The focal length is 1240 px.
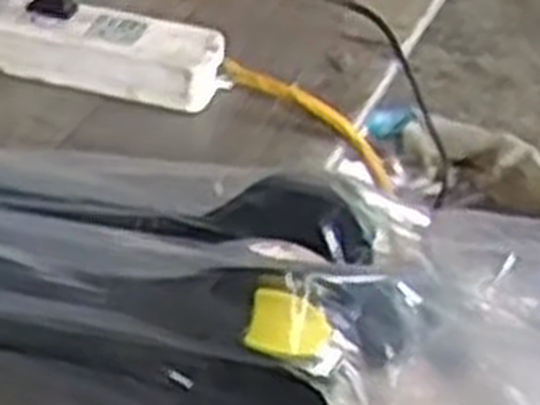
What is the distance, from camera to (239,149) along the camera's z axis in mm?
656

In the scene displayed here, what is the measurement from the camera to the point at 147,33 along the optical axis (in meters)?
0.683

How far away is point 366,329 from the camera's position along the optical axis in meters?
0.452

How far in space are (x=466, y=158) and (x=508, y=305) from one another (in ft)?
2.532

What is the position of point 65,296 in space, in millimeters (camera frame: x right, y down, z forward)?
(-76, 35, 457)

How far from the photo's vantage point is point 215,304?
0.446 metres

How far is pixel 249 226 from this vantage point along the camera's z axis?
0.491 metres

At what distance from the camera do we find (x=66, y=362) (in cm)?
47.5

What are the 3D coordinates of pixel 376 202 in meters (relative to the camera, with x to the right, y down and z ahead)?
(0.044, 0.000, 0.519)

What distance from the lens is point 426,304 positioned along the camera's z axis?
500 mm

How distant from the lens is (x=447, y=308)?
1.627 ft

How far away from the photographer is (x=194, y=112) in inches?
26.69

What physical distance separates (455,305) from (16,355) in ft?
0.566

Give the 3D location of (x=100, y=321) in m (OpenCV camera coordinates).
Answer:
(-0.063, 0.044, 0.457)
